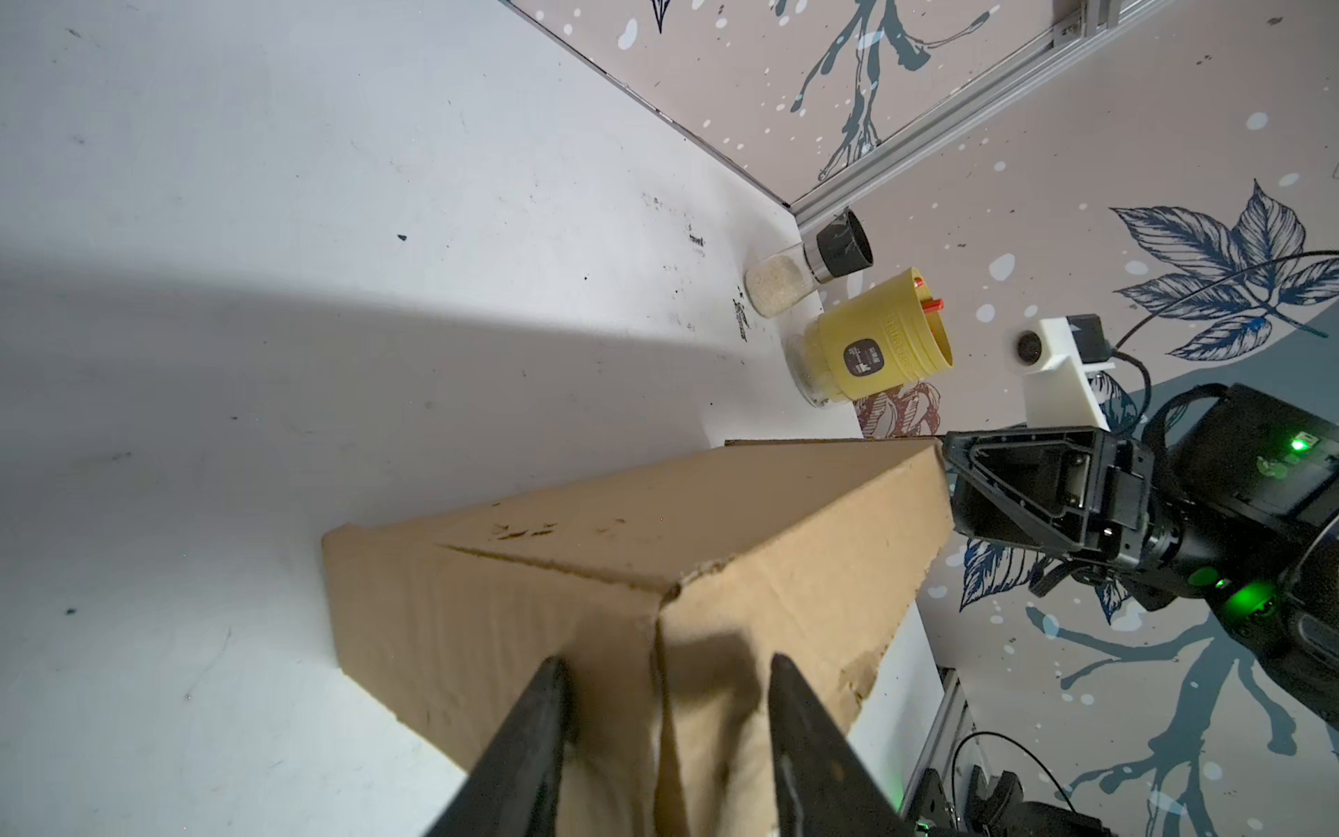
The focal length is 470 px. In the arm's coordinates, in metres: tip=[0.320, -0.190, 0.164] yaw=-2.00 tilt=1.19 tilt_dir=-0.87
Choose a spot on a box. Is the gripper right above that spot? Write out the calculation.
Box: at (667, 570)
Going straight down, the gripper lands at: (662, 680)
Error right in the image: about -0.008 m
Error up in the image: about 0.017 m
Image right, in the arm's axes = (cos(yaw), sin(yaw)) = (cos(-2.00), sin(-2.00)) = (-0.416, -0.909)
Image up, in the arm's axes = (-sin(yaw), cos(yaw)) = (0.909, -0.416)
Move = error right * image right + error up * image up = -0.008 * (-0.416, -0.909) + 0.017 * (0.909, -0.416) = (0.019, 0.000) m
New position = tip + move = (0.320, -0.190) + (0.019, 0.000) = (0.339, -0.190) m
Length of the move = sqrt(0.019^2 + 0.000^2) = 0.019 m
Lined up (within 0.02 m)? 0.019 < 0.02, so yes
